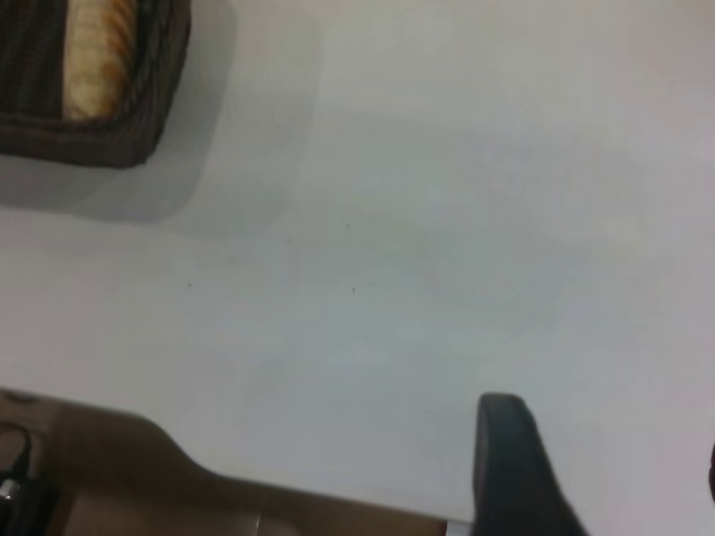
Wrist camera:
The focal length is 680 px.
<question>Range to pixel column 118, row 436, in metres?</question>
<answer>0.398 metres.</answer>
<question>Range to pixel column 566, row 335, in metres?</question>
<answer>0.427 metres.</answer>
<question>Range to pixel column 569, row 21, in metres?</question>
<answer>0.518 metres.</answer>
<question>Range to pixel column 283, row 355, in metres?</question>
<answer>0.418 metres.</answer>
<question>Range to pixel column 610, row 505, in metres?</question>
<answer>0.390 metres.</answer>
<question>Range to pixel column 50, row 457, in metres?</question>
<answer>1.087 metres.</answer>
